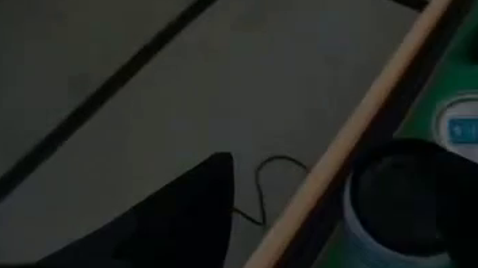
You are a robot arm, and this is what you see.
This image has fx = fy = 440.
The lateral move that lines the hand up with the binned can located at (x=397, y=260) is 35mm right.
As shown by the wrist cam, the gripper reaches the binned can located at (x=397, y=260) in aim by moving down.
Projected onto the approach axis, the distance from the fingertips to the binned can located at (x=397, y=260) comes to 49mm.
